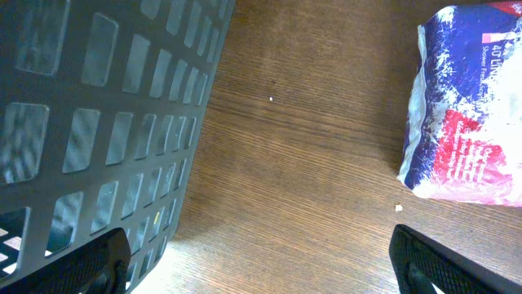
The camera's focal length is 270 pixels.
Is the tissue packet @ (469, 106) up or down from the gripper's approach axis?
In the gripper's frame, pointing straight at the tissue packet @ (469, 106) requires the gripper to move up.

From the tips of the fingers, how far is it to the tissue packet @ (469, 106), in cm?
The tissue packet @ (469, 106) is located 16.6 cm from the end effector's fingertips.

